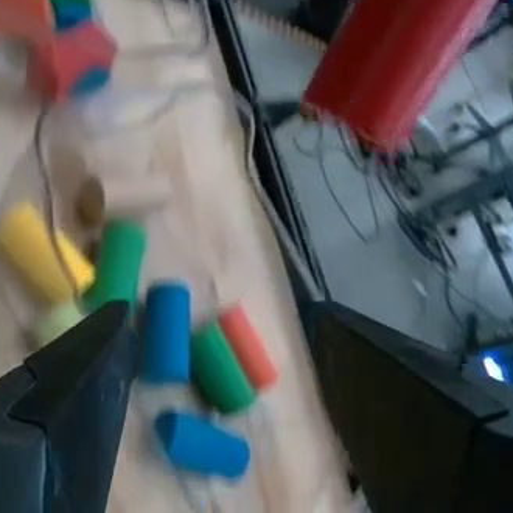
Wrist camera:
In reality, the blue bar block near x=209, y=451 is 30 millimeters wide.
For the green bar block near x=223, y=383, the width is 30 millimeters.
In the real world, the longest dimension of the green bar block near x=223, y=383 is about 58 millimeters.
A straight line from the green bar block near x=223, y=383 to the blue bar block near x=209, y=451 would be 44 millimeters long.
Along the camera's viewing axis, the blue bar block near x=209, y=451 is 313 millimeters out.
